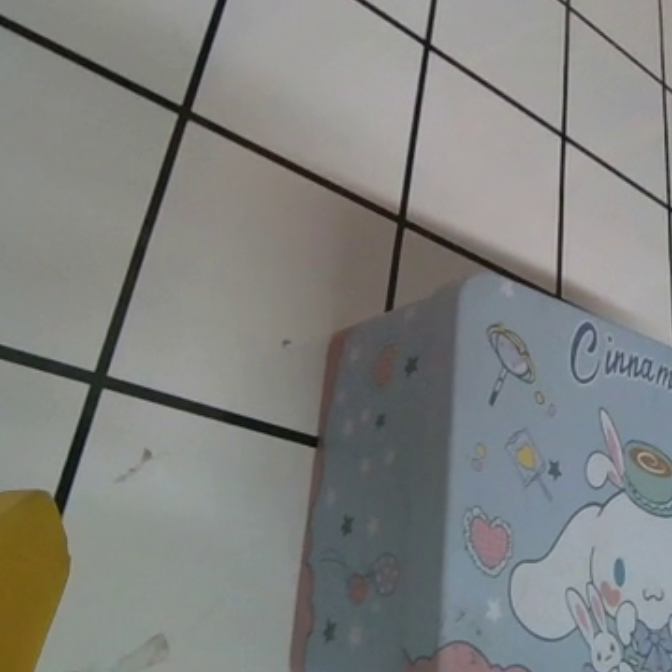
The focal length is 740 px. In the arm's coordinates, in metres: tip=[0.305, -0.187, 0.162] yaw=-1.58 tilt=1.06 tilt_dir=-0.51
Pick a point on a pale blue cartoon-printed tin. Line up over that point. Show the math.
Pale blue cartoon-printed tin: pixel (543, 513)
Spot straight below the gripper: (59, 550)
Offset right in the picture ≈ 0.110 m
Offset up in the picture ≈ 0.012 m
Picture right, in the arm's axes = (cos(yaw), sin(yaw)) = (cos(-1.58), sin(-1.58)) = (-0.009, -1.000)
Picture up, in the arm's axes = (-sin(yaw), cos(yaw)) = (1.000, -0.009)
Move = offset right × picture right + offset up × picture up = 0.110 × (-0.009, -1.000) + 0.012 × (1.000, -0.009) = (0.011, -0.110) m
Goal = tip + move = (0.305, -0.187) + (0.011, -0.110) = (0.316, -0.297) m
Distance to move = √(0.011² + (-0.110)²) = 0.111 m
Lined up before the move (within 0.02 m)? 0.111 ≥ 0.02, so no
